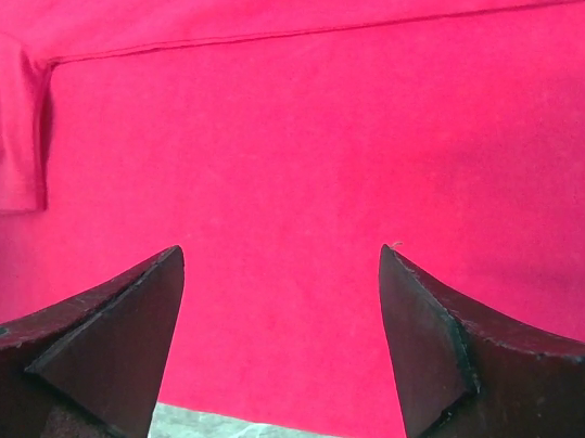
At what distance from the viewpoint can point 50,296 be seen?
32.4cm

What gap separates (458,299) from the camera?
97 millimetres

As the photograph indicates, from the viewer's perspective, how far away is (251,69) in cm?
26.6

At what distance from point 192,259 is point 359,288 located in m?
0.113

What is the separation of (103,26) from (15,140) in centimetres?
11.1

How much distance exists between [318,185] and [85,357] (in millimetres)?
192

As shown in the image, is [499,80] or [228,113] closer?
[499,80]

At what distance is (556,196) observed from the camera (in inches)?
8.75

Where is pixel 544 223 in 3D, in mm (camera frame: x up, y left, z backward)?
(-3, -134, -225)

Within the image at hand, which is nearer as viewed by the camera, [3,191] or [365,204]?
[365,204]

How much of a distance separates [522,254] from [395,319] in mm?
142

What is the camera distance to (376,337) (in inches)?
10.07

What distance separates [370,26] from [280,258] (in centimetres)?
14.9

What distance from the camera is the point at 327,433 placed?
0.269m

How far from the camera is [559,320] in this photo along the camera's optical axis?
0.226 metres

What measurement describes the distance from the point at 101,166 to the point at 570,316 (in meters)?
0.308

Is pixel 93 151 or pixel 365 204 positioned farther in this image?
pixel 93 151

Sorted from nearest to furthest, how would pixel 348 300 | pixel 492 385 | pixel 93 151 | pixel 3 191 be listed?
pixel 492 385
pixel 348 300
pixel 93 151
pixel 3 191

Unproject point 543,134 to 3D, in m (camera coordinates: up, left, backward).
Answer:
(0.045, -0.133, -0.222)

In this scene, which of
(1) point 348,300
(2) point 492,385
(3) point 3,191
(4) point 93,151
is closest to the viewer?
(2) point 492,385

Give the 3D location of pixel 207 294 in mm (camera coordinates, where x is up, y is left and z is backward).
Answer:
(-50, 57, -286)

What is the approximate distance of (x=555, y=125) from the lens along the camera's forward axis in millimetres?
220

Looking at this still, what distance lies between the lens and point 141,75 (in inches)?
11.36
